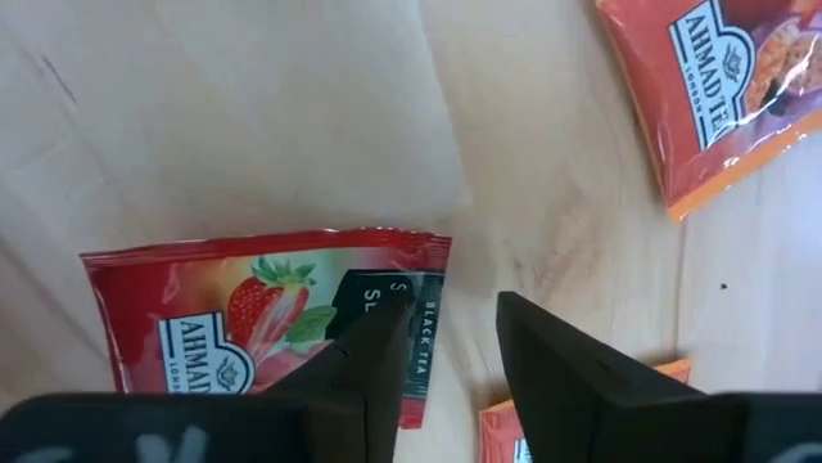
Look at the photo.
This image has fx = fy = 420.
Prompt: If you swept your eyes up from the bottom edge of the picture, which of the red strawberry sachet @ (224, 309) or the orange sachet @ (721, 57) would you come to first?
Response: the red strawberry sachet

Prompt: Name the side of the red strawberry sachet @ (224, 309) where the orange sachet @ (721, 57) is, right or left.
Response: right

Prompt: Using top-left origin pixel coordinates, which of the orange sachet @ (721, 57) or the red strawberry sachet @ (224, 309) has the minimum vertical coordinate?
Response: the orange sachet

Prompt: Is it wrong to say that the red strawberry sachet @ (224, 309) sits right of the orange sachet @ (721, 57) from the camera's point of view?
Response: yes

